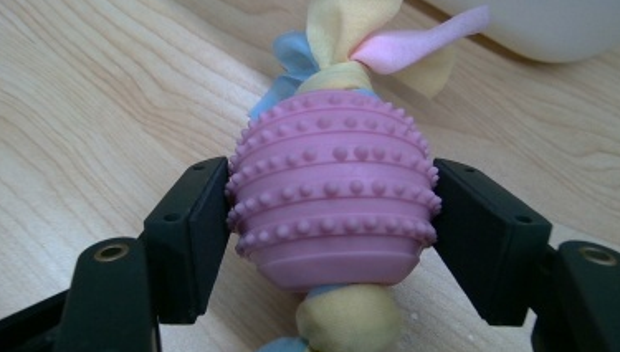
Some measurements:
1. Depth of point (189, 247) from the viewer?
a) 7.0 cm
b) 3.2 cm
a
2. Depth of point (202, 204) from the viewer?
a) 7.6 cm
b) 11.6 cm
a
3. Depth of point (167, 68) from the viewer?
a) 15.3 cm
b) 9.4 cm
a
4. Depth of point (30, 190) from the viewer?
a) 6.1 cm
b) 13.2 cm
b
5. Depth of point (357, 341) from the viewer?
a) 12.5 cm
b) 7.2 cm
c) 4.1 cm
b
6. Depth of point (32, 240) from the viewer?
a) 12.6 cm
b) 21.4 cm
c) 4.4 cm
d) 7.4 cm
a
